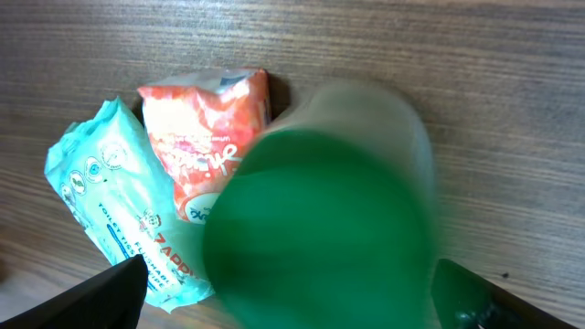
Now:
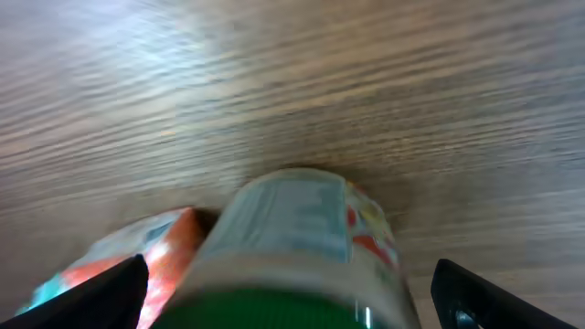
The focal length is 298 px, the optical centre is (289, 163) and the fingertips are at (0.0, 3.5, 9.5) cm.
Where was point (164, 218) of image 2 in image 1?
[237, 72]
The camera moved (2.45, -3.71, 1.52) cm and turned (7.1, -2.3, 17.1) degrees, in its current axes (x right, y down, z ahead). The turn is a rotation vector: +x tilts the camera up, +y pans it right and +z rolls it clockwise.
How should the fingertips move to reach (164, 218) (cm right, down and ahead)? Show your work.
Same point in image 1: (237, 72)
Lens distortion: small
Without the rotation = (237, 72) rotated by (-7.1, 2.3, -17.1) degrees = (232, 128)
Parallax in y = 128 - 218 = -90 px
Pixels from centre = 128 - 163 = -35 px
Depth = (focal length * move down - pixels from centre * move ahead) / parallax = (298 * (-3.71) - (-35) * 1.52) / (-90) = (-1105.58 - (-53.2)) / (-90) = -1052.38 / (-90) = 11.7 cm
Right of the camera = (x - centre x) * depth / focal length = (164 - 289) * 11.7 / 298 = -4.9 cm
Down from the camera = (y - centre y) * depth / focal length = (218 - 163) * 11.7 / 298 = 2.2 cm
From the fingertips = (right, down, depth) - fingertips = (-4.9, 2.2, 11.7) - (0.0, 3.5, 9.5) = (-4.9, -1.3, 2.2) cm
Between the fingers? no
